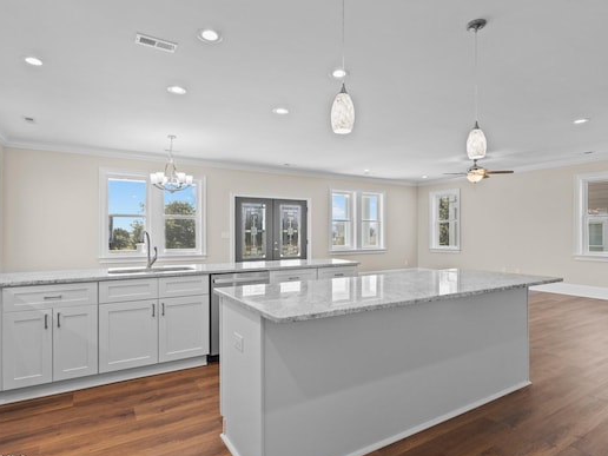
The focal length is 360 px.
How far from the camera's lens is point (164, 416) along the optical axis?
99.7 inches

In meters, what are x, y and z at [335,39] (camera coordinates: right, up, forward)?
(0.23, 1.37, 2.65)

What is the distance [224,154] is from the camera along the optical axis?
6.40 metres

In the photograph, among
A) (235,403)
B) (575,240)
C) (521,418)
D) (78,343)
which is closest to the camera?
(235,403)

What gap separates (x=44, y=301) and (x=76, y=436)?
1119mm

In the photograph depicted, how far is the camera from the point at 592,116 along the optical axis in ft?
14.5

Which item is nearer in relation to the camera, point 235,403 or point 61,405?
point 235,403

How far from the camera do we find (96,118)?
14.4 ft

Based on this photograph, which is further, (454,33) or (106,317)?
(106,317)

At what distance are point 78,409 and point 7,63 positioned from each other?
2.85 m

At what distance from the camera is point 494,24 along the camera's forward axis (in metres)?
2.47

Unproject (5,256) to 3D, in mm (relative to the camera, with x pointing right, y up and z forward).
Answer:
(-4413, -419, 5230)

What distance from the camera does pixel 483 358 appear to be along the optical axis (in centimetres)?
270

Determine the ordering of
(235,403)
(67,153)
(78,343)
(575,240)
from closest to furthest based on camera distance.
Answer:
1. (235,403)
2. (78,343)
3. (67,153)
4. (575,240)

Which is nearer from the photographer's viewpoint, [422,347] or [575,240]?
[422,347]

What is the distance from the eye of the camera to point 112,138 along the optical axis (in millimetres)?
5286

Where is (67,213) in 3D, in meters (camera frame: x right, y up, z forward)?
(-3.79, 0.22, 5.71)

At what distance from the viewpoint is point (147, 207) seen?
639 cm

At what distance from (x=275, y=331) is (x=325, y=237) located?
6.75m

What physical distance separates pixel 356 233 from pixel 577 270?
14.8 feet

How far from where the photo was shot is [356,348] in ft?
6.79

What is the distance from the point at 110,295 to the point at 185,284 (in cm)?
64

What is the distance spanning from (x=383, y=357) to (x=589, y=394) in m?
2.02
